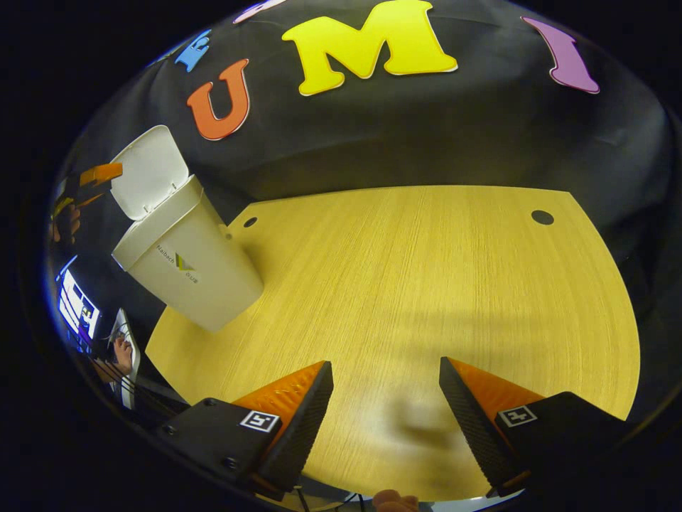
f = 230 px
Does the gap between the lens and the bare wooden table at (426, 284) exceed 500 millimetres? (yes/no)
no
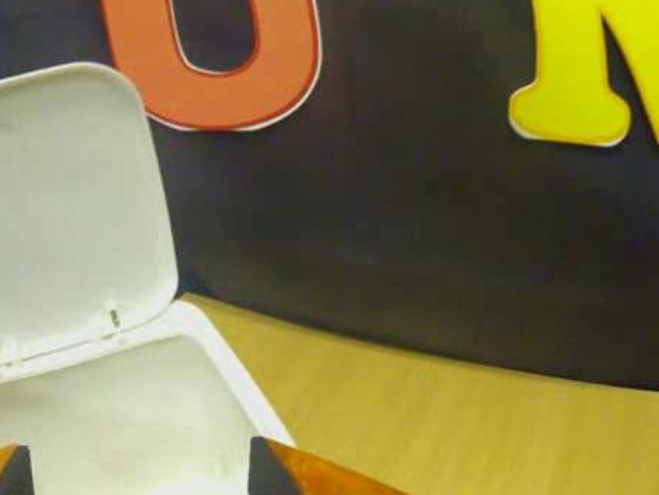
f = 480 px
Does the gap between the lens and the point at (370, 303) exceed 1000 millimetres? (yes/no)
no
